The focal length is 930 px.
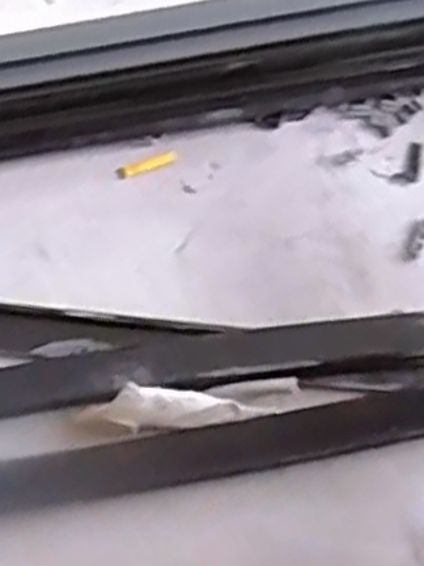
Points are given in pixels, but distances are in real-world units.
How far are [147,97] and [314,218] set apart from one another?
13.7cm

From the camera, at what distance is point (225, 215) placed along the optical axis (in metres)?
0.625

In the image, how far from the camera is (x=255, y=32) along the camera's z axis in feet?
1.916

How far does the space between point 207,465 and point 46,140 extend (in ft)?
0.761

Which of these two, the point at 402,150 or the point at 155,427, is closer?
the point at 155,427

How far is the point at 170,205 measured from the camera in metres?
0.624

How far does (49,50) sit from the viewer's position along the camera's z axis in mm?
588

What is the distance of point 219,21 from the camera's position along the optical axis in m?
0.579

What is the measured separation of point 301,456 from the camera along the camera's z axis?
1.922 ft

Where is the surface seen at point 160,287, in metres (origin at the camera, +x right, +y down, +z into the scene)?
(-0.034, 0.002, 0.615)

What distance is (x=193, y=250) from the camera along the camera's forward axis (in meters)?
0.621

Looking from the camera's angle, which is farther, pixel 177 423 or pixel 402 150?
pixel 402 150

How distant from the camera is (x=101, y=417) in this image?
56.9 cm

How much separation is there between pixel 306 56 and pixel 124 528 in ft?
1.032

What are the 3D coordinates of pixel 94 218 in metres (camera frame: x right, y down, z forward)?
(-0.078, -0.043, 0.619)

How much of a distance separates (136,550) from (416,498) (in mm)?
171

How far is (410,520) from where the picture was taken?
0.592 meters

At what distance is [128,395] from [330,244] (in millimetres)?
167

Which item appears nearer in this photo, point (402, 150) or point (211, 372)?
point (211, 372)

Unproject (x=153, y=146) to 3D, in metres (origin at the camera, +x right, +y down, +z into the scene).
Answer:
(-0.039, -0.093, 0.626)

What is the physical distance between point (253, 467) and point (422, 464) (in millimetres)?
104
